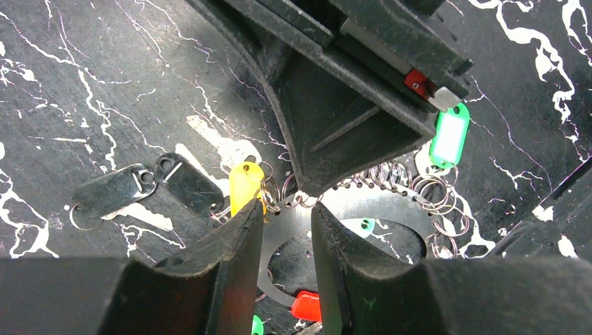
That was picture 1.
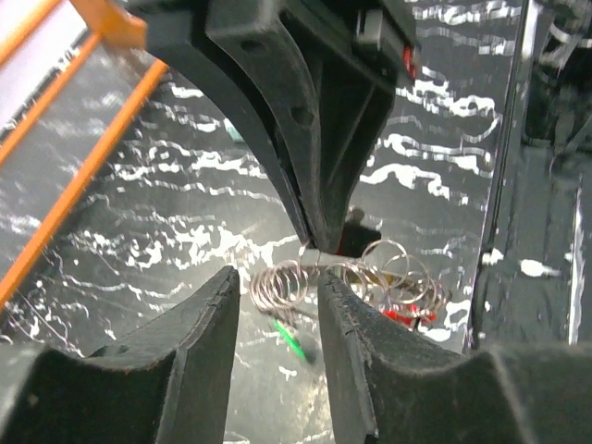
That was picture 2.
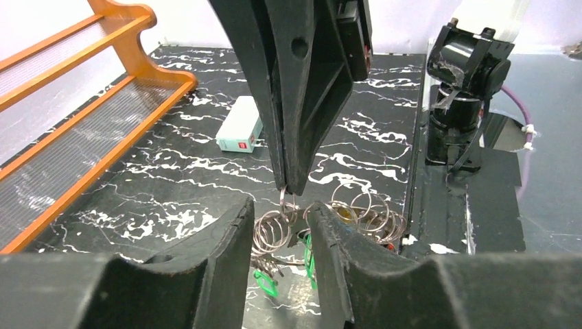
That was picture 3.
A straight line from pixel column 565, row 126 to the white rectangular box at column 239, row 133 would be forty-nine centimetres long.
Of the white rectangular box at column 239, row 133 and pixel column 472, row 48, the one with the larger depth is the white rectangular box at column 239, row 133.
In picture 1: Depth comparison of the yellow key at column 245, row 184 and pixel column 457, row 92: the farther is the yellow key at column 245, row 184.
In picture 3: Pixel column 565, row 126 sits forty-three centimetres from the camera.
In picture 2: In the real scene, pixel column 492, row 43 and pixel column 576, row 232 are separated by twenty-six centimetres, point to point.
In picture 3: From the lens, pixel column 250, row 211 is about thirteen centimetres away.
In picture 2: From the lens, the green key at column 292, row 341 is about thirty-five centimetres away.
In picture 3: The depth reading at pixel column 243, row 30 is fourteen centimetres.
